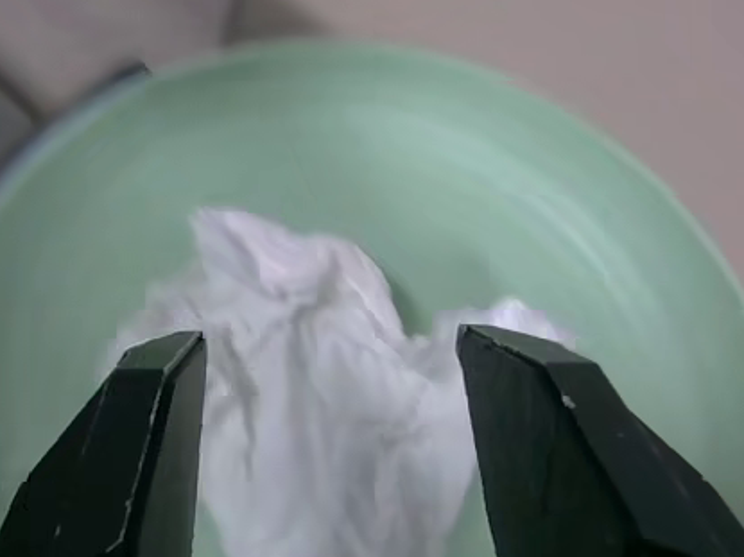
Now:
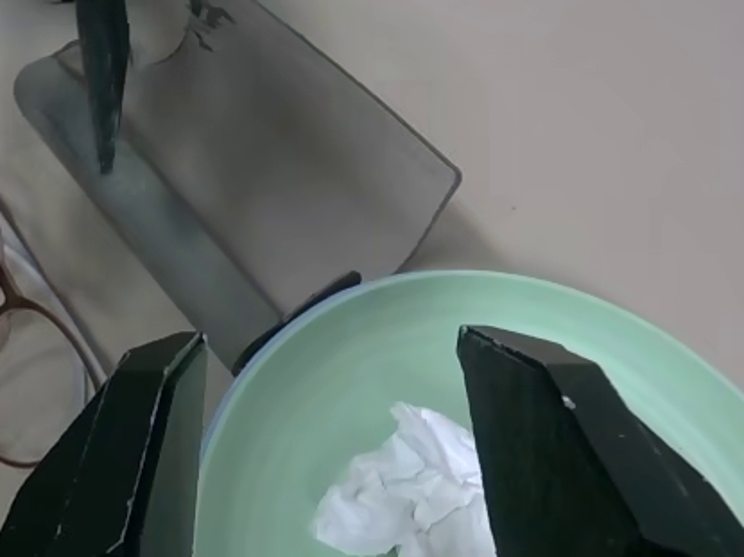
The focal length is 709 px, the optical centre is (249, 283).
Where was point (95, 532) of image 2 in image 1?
on the gripper
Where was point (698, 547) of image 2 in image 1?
on the gripper
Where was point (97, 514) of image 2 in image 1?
on the gripper
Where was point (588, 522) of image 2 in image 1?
on the gripper
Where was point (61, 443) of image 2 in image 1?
on the gripper
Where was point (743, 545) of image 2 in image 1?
on the gripper
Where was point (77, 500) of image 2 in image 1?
on the gripper
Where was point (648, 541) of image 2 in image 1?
on the gripper
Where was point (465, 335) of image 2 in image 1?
on the gripper
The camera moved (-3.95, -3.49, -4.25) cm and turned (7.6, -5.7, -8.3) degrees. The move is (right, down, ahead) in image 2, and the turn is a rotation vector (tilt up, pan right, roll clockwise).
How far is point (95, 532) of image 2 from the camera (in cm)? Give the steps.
In image 1: it moves with the camera, so can't triangulate
Depth ≈ 5.6 cm
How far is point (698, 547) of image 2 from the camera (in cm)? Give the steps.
In image 1: it moves with the camera, so can't triangulate
Depth ≈ 5.3 cm
